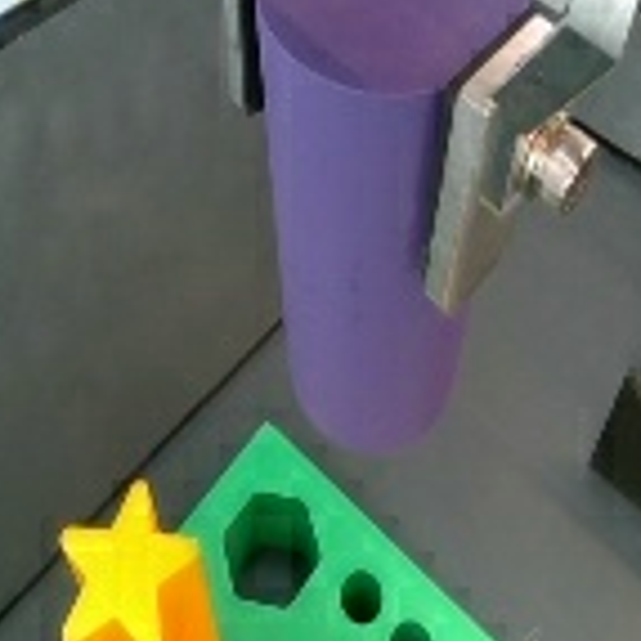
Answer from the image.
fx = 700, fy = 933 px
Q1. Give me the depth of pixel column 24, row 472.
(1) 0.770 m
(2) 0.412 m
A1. (2)

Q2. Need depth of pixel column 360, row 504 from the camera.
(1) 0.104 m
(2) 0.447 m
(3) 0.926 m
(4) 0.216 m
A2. (2)

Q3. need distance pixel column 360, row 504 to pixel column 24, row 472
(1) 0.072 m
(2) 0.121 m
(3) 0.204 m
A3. (3)

